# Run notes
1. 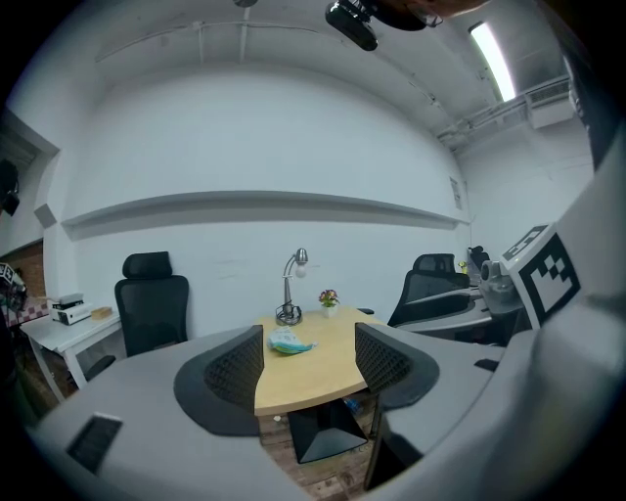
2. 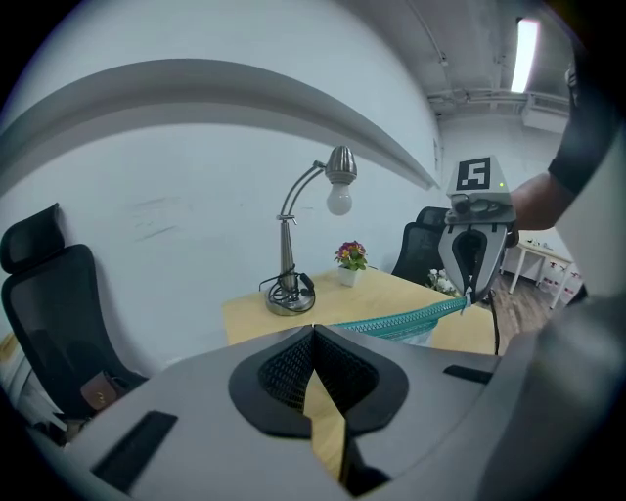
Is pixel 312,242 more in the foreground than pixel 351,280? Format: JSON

{"value": false}

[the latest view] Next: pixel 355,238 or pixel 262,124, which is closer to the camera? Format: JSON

{"value": "pixel 262,124"}

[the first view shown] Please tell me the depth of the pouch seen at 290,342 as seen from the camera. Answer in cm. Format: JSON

{"value_cm": 47.0}

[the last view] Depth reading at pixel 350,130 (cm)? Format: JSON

{"value_cm": 76.3}

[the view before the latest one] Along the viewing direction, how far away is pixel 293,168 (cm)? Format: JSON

{"value_cm": 92.5}

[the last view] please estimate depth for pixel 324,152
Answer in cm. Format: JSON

{"value_cm": 69.1}

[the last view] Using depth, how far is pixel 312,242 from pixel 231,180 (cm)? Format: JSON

{"value_cm": 48.1}

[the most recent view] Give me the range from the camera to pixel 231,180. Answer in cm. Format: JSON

{"value_cm": 47.3}

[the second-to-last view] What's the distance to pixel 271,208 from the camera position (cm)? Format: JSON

{"value_cm": 101.0}

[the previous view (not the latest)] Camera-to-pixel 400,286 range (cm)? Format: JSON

{"value_cm": 144.8}

